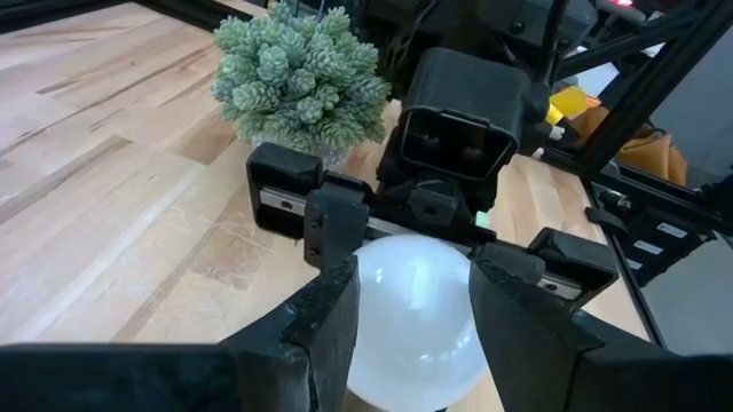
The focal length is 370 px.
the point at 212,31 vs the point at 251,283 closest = point at 251,283
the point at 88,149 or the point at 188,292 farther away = point at 88,149
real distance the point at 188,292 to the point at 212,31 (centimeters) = 42.0
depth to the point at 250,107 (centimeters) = 26.7
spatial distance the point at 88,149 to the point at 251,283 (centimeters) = 17.9
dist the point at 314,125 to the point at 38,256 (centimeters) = 19.0
